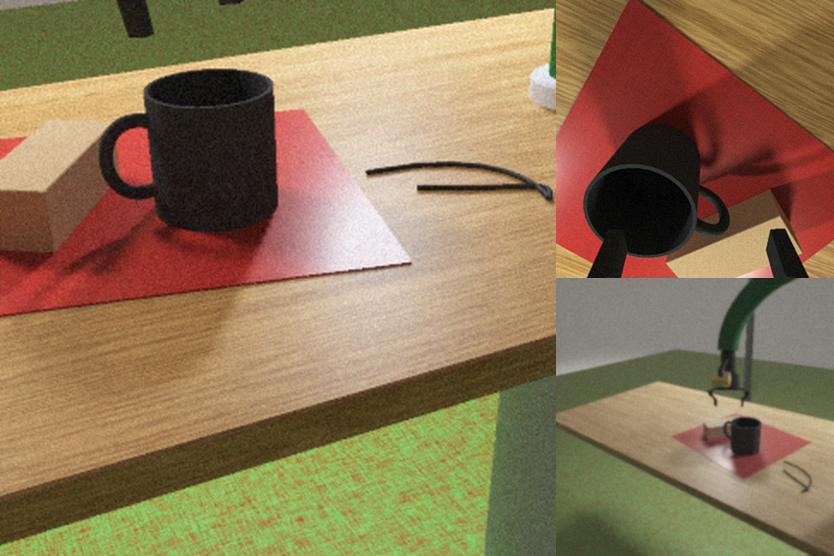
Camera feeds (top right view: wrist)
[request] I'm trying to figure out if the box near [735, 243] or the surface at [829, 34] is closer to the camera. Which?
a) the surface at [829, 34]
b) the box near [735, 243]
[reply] a
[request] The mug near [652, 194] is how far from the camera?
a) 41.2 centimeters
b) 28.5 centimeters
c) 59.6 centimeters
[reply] b
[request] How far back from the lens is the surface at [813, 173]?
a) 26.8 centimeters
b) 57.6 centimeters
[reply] a
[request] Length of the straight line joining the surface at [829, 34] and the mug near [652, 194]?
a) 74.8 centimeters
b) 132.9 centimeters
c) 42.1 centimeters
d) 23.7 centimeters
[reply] d
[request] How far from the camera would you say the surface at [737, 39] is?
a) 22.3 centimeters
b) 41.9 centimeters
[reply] a
